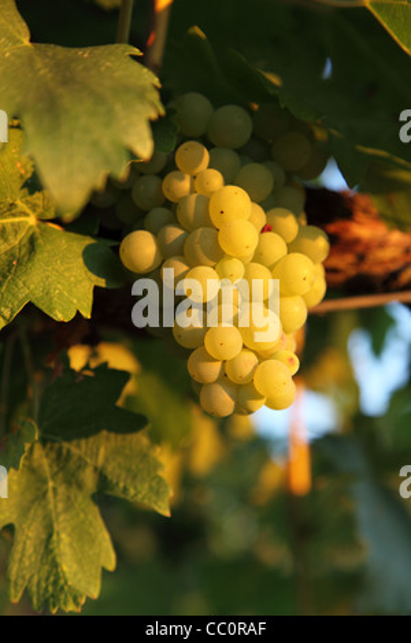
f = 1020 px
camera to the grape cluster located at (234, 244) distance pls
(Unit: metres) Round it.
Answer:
0.34
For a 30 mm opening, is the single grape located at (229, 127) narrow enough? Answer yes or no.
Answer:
Yes.
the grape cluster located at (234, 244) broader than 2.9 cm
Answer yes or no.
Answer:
Yes.
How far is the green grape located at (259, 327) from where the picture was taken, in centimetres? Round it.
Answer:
34
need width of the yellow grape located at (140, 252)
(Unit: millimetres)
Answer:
14
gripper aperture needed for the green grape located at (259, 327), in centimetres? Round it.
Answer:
2
